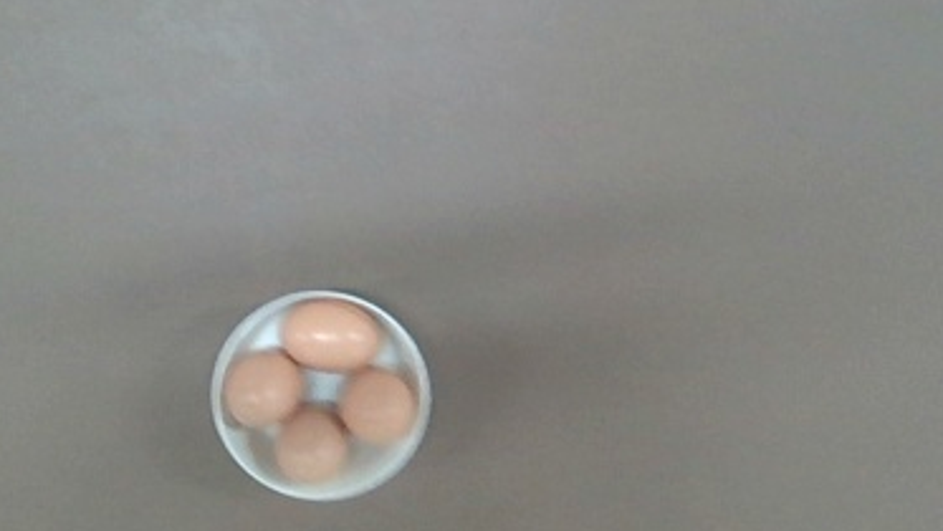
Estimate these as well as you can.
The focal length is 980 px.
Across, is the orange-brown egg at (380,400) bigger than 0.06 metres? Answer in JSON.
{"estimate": false}

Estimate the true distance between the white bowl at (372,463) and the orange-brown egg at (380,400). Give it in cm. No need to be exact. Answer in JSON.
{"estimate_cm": 4}

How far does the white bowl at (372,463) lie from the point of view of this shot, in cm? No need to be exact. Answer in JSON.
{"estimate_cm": 56}

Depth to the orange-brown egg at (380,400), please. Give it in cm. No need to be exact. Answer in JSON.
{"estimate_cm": 55}

